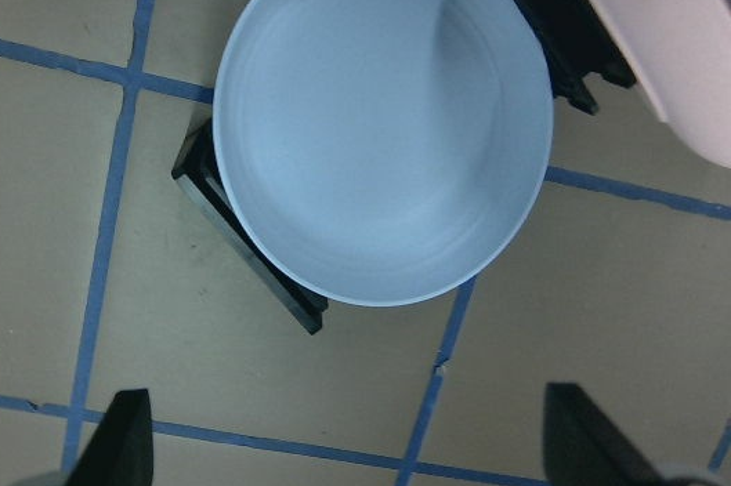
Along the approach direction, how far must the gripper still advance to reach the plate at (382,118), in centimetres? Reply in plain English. The approach-axis offset between the TCP and the plate at (382,118) is 23.0 cm.
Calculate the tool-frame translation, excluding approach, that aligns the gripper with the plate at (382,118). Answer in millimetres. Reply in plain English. The in-plane displacement from the gripper axis to the plate at (382,118) amounts to 39 mm to the right and 64 mm up.
